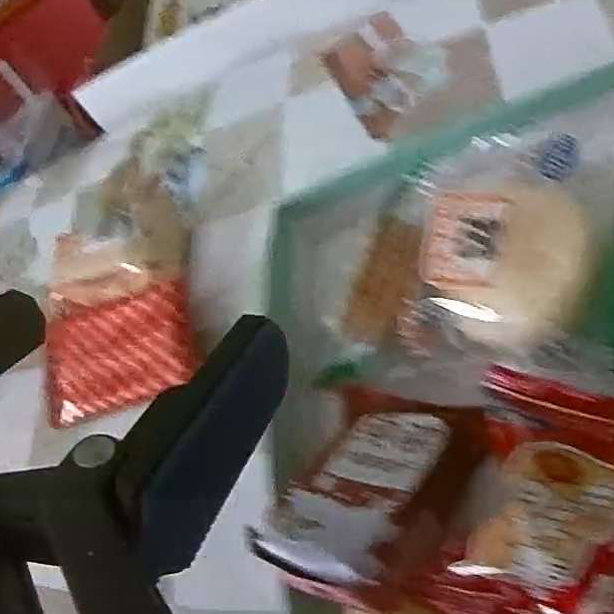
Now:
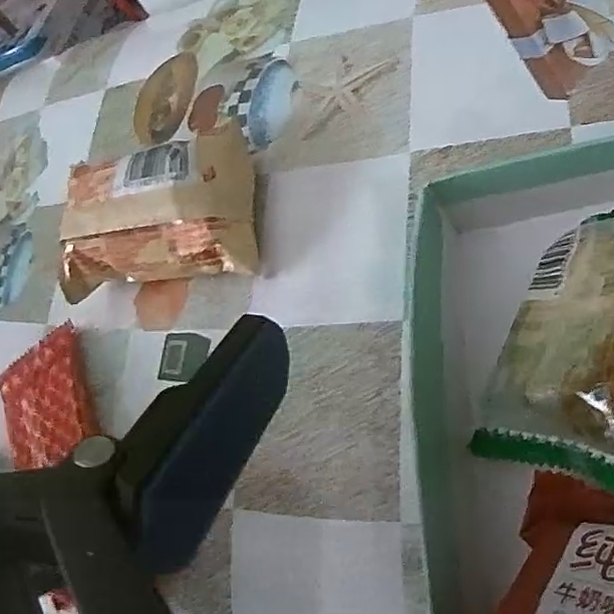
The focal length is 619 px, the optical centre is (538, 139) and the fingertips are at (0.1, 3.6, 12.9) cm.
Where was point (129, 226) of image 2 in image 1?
[95, 274]
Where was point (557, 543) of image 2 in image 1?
[348, 427]
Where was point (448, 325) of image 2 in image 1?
[301, 302]
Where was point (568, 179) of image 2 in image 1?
[375, 187]
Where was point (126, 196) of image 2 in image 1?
[91, 251]
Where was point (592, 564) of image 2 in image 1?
[366, 436]
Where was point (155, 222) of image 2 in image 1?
[113, 269]
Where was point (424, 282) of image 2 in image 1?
[276, 273]
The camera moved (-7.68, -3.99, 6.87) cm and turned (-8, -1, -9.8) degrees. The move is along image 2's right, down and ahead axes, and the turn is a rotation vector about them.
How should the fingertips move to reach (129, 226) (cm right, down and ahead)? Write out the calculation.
Same point in image 1: (95, 274)
Lens distortion: noticeable, but triangulation still works here
With the camera's turn undone = (95, 274) rotated by (8, 1, 9.8) degrees = (107, 111)
Parallax in y = 111 - 226 = -115 px
Pixels from centre = 111 - 139 = -28 px
Depth = (focal length * move down - pixels from centre * move ahead) / parallax = (619 * (-3.99) - (-28) * 6.87) / (-115) = (-2469.81 - (-192.36)) / (-115) = -2277.45 / (-115) = 19.8 cm
Right of the camera: about -15.7 cm
Down from the camera: about 3.3 cm
Offset = (right, down, depth) - fingertips = (-15.7, 3.3, 19.8) - (0.1, 3.6, 12.9) = (-15.8, -0.3, 6.9) cm
Is that point where the fingertips would close? no
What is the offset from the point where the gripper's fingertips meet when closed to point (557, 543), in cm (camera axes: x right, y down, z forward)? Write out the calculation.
Same point in image 1: (348, 427)
Lens distortion: too large to triangulate
Depth by eye: about 12.8 cm
Right of the camera: about 0.5 cm
Down from the camera: about 9.9 cm
Offset = (right, down, depth) - fingertips = (0.5, 9.9, 12.8) - (0.1, 3.6, 12.9) = (0.4, 6.3, -0.1) cm
Is that point where the fingertips would close? no
